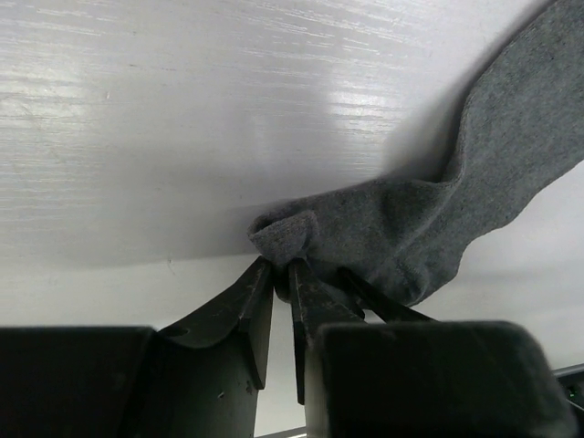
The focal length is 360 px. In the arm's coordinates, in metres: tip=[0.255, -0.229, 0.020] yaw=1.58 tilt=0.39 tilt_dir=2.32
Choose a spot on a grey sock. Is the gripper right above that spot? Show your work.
Grey sock: at (402, 233)
Spot straight below the gripper: (278, 257)
Error right in the picture ≈ 0.060 m
Error up in the picture ≈ -0.001 m
Picture right, in the arm's axes = (cos(yaw), sin(yaw)) = (cos(1.58), sin(1.58)) = (-0.009, 1.000)
Picture up, in the arm's axes = (-sin(yaw), cos(yaw)) = (-1.000, -0.009)
Move = error right * picture right + error up * picture up = 0.060 * (-0.009, 1.000) + (-0.001) * (-1.000, -0.009) = (0.000, 0.060) m
Goal = tip + move = (0.255, -0.229) + (0.000, 0.060) = (0.255, -0.169) m
Distance to move = sqrt(0.000^2 + 0.060^2) = 0.060 m
Lined up (within 0.02 m)? 0.060 >= 0.02, so no
